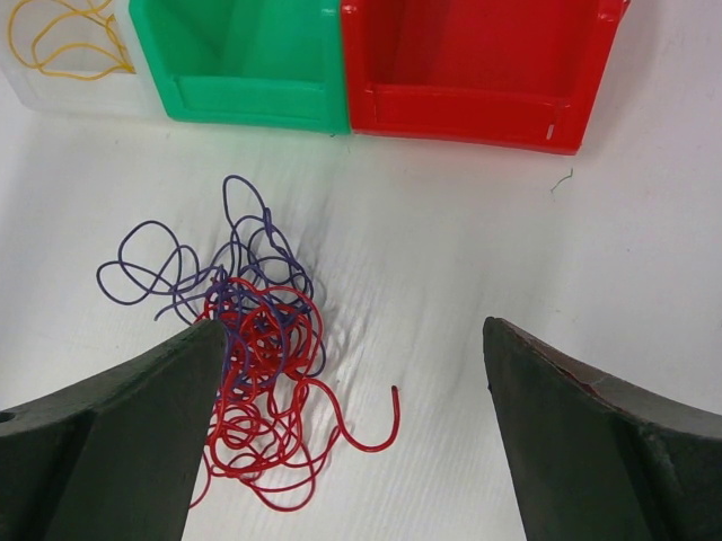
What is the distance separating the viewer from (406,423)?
27.4 centimetres

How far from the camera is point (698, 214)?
0.250 meters

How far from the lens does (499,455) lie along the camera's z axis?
0.852 feet

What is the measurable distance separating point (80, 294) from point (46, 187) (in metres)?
0.089

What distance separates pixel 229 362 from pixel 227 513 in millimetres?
103

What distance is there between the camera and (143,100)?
0.303m

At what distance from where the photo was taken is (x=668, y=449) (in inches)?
2.38

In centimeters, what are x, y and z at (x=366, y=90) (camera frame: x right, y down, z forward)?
(0.3, -9.3, 25.1)

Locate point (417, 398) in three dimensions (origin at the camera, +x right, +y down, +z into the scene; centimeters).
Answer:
(3.2, 7.2, 27.4)

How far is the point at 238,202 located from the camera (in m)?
0.317

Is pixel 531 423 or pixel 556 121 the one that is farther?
pixel 556 121

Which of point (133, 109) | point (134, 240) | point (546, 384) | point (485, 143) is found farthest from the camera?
point (134, 240)

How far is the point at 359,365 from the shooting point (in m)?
0.284

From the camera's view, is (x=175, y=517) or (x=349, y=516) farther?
(x=349, y=516)

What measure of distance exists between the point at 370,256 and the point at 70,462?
9.03 inches

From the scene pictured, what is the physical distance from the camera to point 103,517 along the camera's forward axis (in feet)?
0.255

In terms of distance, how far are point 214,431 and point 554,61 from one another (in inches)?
11.47
